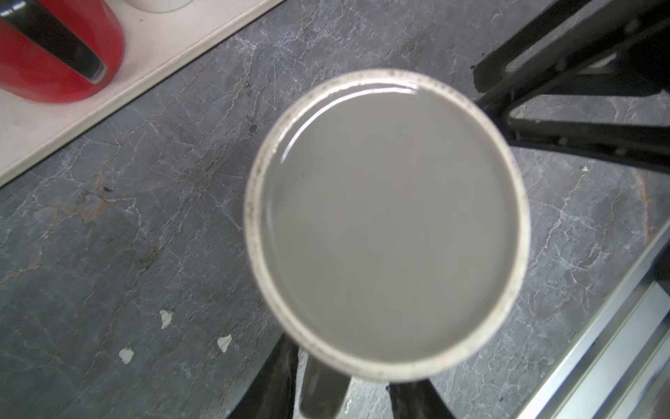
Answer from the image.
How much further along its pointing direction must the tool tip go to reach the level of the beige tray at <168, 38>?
Approximately 15.2 cm.
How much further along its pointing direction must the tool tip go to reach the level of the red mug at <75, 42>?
Approximately 7.5 cm.
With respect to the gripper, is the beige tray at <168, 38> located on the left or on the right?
Left.
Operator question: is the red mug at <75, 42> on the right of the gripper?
No.
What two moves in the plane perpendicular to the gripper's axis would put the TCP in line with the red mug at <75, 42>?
Left: 12.9 cm; up: 10.3 cm.
